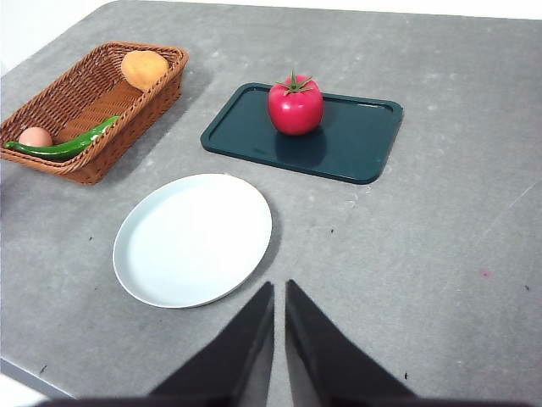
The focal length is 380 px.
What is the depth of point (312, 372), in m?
0.075
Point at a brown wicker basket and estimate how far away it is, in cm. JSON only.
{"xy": [84, 106], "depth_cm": 65.1}
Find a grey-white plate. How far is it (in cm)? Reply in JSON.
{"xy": [192, 238], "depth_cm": 45.3}
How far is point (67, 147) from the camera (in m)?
0.542
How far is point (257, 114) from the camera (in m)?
0.591
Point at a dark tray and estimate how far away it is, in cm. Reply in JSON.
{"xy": [356, 141], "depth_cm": 52.2}
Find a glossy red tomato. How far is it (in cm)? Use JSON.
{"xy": [295, 106], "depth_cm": 49.8}
